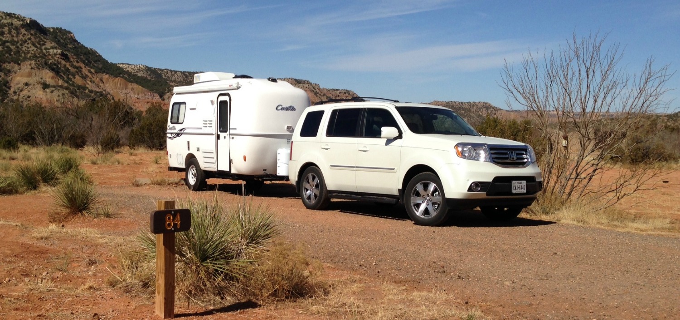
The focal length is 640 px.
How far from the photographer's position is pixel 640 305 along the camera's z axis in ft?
17.9

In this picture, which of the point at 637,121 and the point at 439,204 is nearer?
the point at 439,204

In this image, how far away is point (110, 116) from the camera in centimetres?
3884

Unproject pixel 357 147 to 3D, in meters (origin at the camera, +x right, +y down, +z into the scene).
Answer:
(0.30, -0.21, 10.84)

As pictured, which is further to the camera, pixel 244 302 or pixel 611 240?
pixel 611 240

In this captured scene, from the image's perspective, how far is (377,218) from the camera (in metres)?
10.8

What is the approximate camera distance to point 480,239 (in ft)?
27.3

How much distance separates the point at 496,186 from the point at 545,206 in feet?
9.19

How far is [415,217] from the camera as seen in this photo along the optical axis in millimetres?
9680

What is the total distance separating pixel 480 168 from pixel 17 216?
7723 mm

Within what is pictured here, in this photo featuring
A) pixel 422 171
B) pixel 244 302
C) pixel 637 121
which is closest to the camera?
pixel 244 302

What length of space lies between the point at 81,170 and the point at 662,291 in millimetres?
15785

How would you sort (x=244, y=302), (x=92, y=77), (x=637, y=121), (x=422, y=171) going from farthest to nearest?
(x=92, y=77) → (x=637, y=121) → (x=422, y=171) → (x=244, y=302)

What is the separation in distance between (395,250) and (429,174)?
7.51 ft

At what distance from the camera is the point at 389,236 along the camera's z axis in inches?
332

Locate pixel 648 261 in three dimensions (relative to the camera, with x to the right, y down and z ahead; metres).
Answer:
(3.44, 1.14, 7.12)

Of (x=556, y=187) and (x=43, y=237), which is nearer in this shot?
(x=43, y=237)

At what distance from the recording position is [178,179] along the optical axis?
19.2m

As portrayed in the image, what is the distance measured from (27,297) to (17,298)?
0.08 meters

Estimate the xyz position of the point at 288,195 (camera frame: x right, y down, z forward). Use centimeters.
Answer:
(-125, 86, 1552)

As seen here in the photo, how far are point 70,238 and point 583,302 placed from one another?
6.62 metres

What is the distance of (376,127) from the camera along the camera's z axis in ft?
35.5

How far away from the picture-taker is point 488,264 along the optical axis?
22.6 feet
